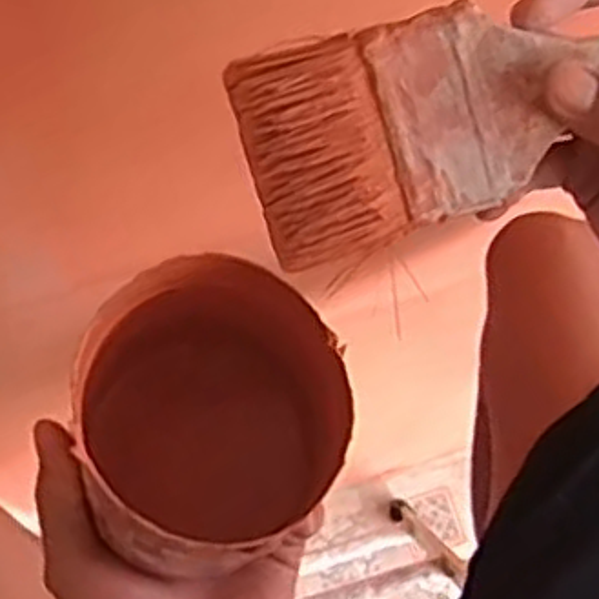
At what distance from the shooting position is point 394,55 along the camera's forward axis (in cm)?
30.6

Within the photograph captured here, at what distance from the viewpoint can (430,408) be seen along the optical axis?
1.953m

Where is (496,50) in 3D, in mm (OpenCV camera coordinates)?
(59, -74, 307)

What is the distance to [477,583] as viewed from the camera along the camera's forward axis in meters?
0.663

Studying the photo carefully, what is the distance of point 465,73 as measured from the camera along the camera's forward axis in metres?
0.308

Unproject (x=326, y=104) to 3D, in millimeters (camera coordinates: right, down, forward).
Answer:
(8, -57, 305)

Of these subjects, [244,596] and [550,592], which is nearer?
[244,596]

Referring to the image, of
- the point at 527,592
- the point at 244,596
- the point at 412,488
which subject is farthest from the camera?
the point at 412,488

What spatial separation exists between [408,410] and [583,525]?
1.312 m

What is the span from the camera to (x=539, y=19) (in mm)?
306

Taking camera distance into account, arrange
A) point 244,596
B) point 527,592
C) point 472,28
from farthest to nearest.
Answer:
1. point 527,592
2. point 244,596
3. point 472,28

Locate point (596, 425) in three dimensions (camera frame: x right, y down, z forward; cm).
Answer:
(18.9, 7.8, 67.9)

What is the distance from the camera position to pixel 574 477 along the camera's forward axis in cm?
67.4

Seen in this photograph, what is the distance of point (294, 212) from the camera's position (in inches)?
12.26

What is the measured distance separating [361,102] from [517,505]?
42.7 centimetres

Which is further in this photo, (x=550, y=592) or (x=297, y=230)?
(x=550, y=592)

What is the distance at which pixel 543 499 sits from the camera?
66.8cm

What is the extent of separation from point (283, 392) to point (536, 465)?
360mm

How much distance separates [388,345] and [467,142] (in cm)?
164.0

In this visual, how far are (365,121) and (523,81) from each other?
0.163 ft

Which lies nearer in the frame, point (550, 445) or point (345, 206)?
point (345, 206)

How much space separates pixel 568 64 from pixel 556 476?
0.424 m

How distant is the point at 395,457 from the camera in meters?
2.047
